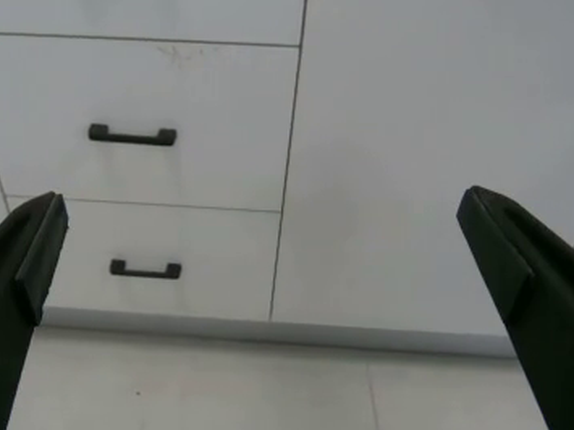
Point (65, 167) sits 666 mm from the camera.
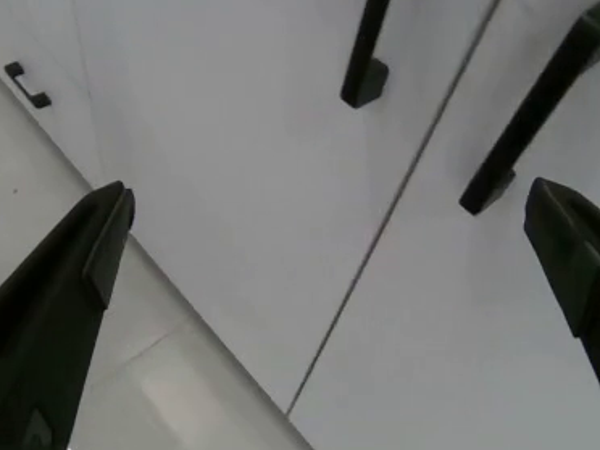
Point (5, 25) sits 799 mm from the camera.
